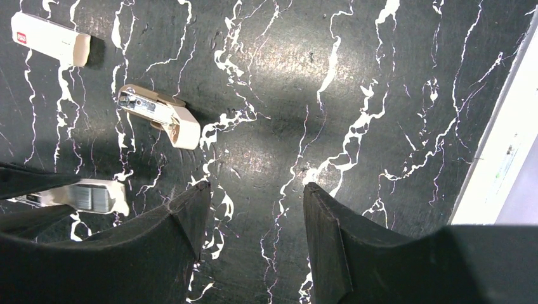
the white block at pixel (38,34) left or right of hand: left
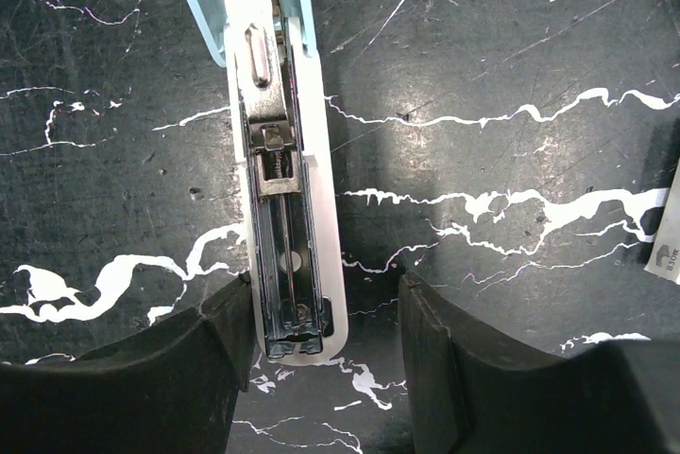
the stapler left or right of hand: left
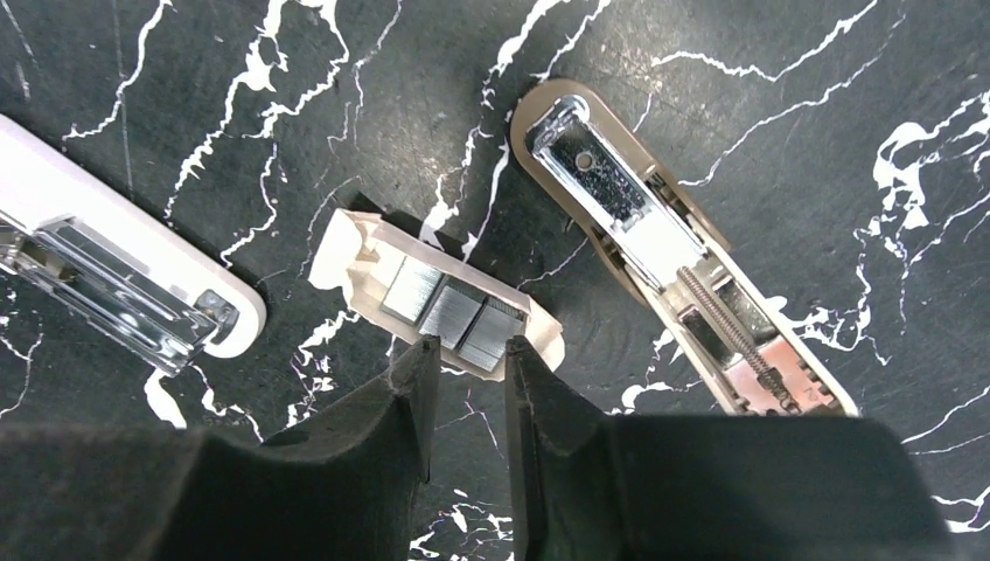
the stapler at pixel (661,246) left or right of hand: right
